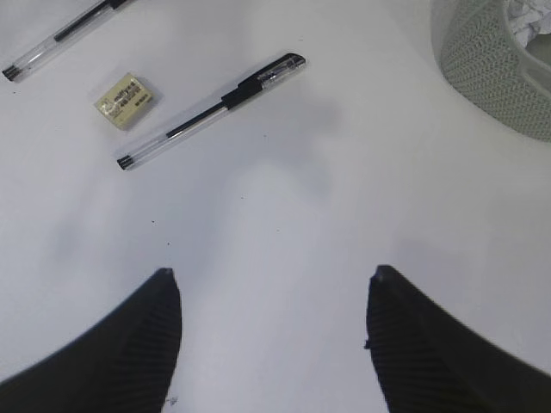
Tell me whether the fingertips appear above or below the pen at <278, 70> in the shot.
Below.
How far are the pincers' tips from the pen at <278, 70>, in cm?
Roughly 21.7 centimetres.
